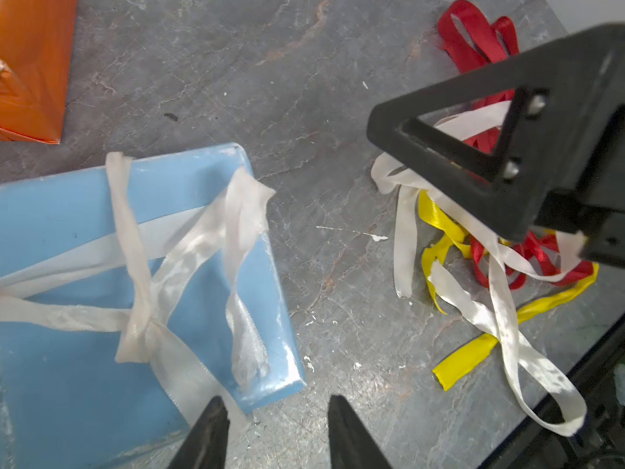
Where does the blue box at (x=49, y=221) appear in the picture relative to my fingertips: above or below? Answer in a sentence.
The blue box at (x=49, y=221) appears above the fingertips in the picture.
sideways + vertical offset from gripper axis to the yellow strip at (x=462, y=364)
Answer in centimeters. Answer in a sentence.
Shift 15.9cm to the right and 11.2cm down.
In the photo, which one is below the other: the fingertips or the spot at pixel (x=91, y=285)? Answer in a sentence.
In the photo, the fingertips are below the spot at pixel (x=91, y=285).
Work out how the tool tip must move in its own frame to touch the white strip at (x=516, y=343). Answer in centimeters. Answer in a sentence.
It's 20.8cm to the right, 9.9cm down and 12.4cm forward.
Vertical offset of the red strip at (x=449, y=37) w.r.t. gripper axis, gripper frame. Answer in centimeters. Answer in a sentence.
I'd say 13.2cm up.
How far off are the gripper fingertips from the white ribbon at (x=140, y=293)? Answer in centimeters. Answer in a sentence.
It's 7.3cm.
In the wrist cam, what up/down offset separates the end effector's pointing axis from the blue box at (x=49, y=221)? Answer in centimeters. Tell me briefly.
Approximately 3.5cm up.
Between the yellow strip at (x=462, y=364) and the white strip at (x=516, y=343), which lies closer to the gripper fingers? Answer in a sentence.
Pretty sure it's the yellow strip.
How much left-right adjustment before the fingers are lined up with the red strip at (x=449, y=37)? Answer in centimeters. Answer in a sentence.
It comes to 19.7cm to the right.
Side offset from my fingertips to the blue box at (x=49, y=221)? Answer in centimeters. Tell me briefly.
Roughly 10.4cm to the left.
